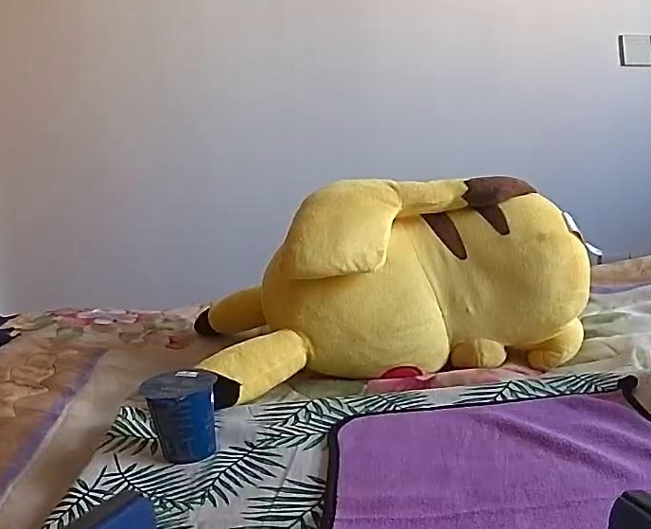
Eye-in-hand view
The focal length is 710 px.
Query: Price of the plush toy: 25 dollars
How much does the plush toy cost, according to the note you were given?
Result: The plush toy costs 25 dollars.
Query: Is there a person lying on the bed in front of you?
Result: No, there isn't.
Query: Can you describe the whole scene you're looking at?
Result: I see a large yellow Pikachu plush lying face down on a bed with floral bedding, against a plain pale wall. In front of it are a blue lidded cup and a purple towel with dark edging, both on a white cloth printed with green leaves.
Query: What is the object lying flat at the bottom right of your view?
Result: It's a purple towel with a dark border.
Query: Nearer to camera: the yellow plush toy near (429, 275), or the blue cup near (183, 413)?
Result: The blue cup
